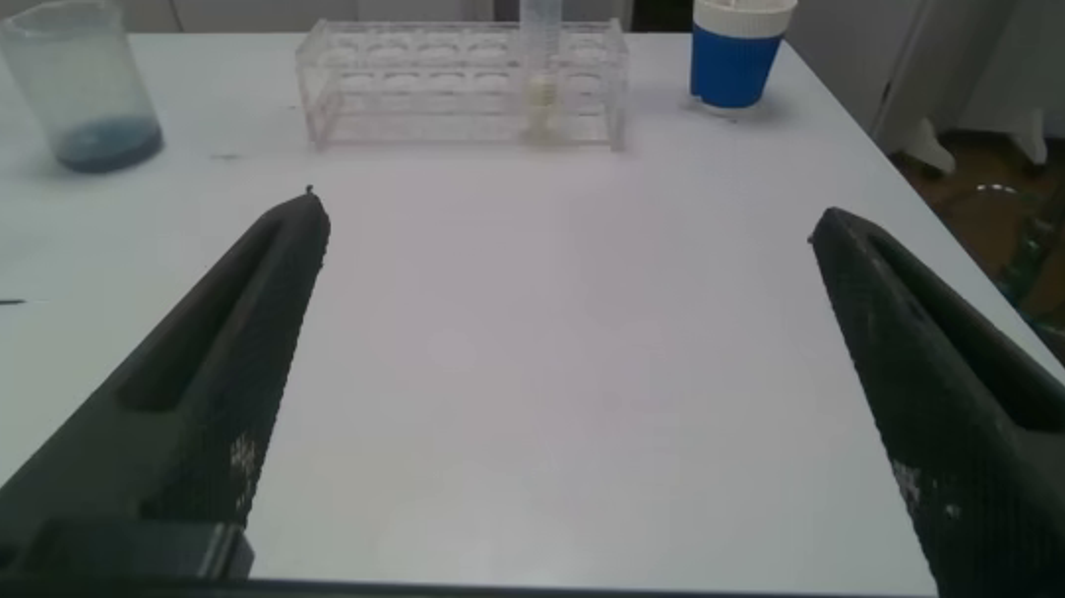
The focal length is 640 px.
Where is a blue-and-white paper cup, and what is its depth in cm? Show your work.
Position in the image: (739, 34)
Edges: (693, 43), (775, 47)
Apparent size = √((775 − 693)² + (47 − 43)²) = 82 px
True size ≈ 6.2 cm
Depth = focal length × true size / apparent size = 640 × 6.2 / 82 = 48.4 cm
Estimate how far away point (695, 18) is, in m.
0.501
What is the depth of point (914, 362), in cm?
8.8
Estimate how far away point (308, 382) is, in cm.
31.2
